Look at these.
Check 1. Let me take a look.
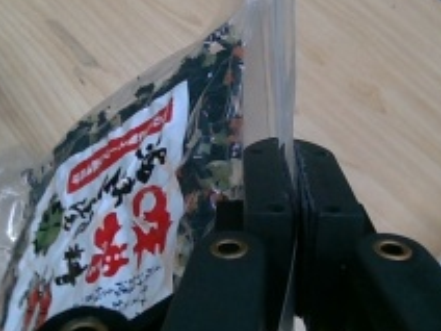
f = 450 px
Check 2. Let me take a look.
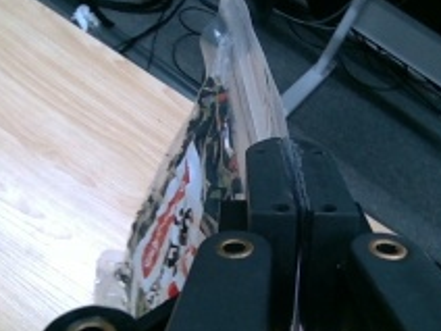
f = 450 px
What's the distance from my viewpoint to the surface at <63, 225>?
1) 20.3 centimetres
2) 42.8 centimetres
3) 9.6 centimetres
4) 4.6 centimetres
2)
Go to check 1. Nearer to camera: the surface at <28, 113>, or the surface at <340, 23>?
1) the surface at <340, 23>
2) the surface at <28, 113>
2)
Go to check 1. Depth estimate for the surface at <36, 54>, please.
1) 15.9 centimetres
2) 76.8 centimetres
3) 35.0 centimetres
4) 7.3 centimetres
3)
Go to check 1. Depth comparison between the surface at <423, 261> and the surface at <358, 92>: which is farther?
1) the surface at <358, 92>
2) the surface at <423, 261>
1)
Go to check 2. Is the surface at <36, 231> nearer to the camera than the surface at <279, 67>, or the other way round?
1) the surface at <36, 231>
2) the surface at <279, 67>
1)
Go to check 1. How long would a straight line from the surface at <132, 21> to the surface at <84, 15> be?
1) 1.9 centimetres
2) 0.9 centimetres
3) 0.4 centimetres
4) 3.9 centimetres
4)
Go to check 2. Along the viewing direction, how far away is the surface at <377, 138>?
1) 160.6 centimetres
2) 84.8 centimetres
1)
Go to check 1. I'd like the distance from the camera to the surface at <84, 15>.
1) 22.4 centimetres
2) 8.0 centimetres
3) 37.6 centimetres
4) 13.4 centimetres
3)
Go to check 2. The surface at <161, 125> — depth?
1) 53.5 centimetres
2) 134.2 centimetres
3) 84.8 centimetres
1)
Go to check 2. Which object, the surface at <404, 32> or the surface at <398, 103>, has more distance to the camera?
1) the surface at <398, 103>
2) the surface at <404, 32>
1)
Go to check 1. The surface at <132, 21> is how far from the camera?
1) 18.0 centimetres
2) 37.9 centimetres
2)
